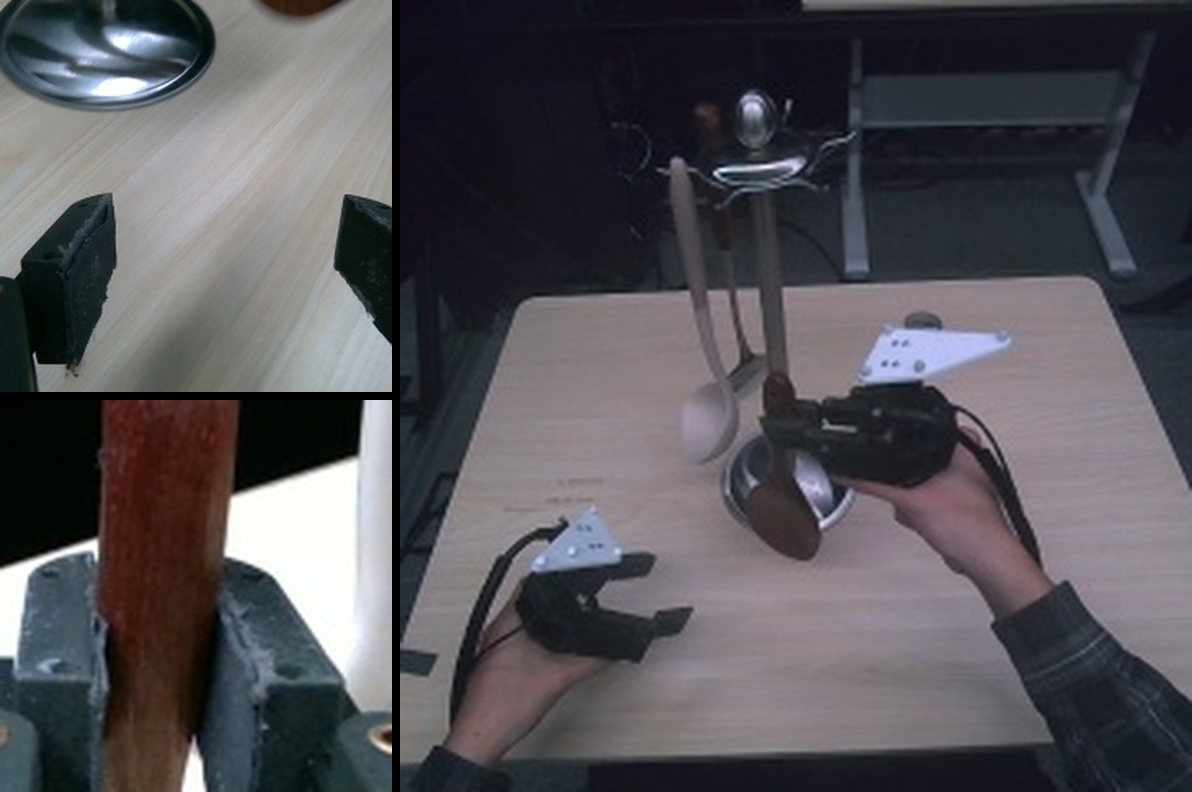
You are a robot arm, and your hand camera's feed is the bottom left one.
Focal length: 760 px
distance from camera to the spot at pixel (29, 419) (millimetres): 1104
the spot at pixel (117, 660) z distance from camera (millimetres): 85
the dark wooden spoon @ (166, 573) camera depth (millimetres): 80
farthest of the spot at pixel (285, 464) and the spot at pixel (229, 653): spot at pixel (285, 464)
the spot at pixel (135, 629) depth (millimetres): 83
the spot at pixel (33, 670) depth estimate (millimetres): 72
